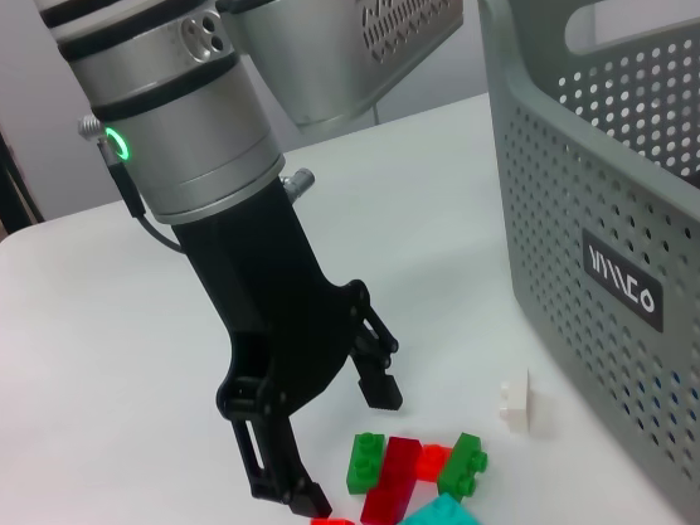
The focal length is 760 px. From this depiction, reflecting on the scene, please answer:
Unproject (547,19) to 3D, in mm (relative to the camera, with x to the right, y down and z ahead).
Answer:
(104, -128, 408)

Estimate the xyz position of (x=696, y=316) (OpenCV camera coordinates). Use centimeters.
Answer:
(11.4, 1.8, 25.1)

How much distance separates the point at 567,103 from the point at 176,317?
0.940 feet

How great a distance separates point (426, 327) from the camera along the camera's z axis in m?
0.458

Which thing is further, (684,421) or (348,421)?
(348,421)

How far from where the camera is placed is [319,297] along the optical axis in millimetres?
310

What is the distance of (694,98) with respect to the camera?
1.495 ft

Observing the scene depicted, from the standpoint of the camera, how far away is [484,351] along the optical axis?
42.8 centimetres

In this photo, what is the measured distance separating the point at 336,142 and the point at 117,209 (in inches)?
8.24

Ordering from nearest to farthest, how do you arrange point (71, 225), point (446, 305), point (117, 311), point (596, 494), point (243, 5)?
point (243, 5), point (596, 494), point (446, 305), point (117, 311), point (71, 225)

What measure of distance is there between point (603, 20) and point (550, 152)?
50.8 centimetres

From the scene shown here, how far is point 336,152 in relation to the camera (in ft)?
2.308

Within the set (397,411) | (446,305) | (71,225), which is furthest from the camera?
(71,225)

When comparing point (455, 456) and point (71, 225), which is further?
point (71, 225)

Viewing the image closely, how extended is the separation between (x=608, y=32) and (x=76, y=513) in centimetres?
65.2

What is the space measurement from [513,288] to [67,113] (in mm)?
530

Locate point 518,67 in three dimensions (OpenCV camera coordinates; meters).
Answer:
(0.073, -0.084, 0.333)

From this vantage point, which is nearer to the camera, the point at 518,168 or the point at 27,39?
the point at 518,168

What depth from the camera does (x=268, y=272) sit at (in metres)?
0.289

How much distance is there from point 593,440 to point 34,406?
0.327m

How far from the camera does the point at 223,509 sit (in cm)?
37.0

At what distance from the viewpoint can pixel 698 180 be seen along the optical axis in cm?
44.9

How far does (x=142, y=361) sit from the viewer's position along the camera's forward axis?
48.6cm
